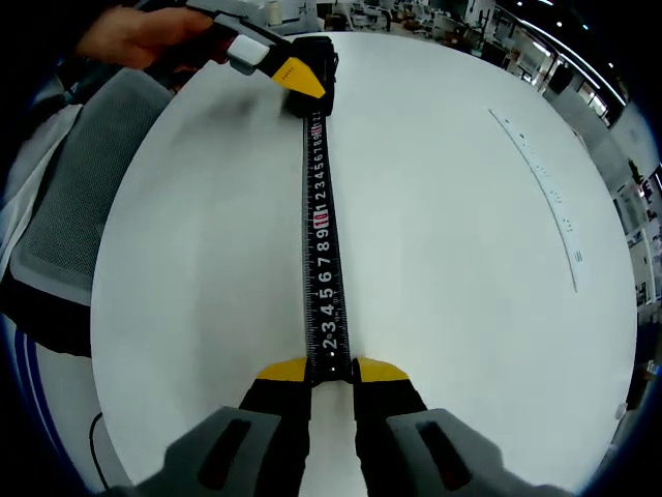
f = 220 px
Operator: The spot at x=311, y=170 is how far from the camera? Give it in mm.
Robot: 166mm
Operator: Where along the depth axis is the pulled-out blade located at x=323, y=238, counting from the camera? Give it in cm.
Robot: 14cm
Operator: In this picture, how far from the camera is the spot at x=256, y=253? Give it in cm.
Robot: 15cm
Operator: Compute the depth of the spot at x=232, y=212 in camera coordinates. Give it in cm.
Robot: 16cm
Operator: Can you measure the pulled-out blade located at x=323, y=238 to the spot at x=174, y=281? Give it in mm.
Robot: 129mm
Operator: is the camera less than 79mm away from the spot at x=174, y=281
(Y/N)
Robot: N
